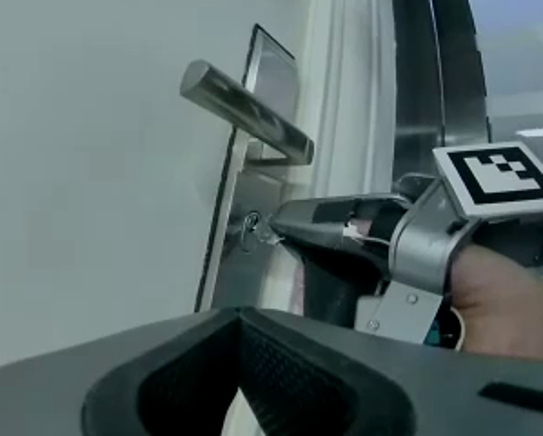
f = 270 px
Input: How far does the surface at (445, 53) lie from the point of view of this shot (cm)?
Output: 57.0 centimeters
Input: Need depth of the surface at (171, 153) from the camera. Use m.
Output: 0.190 meters
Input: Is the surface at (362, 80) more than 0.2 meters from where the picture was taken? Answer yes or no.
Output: yes
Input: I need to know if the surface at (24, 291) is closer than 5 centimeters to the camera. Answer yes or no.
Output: no
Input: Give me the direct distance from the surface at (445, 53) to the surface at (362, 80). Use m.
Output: 0.459 meters
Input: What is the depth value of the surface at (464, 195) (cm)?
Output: 13.0 centimeters
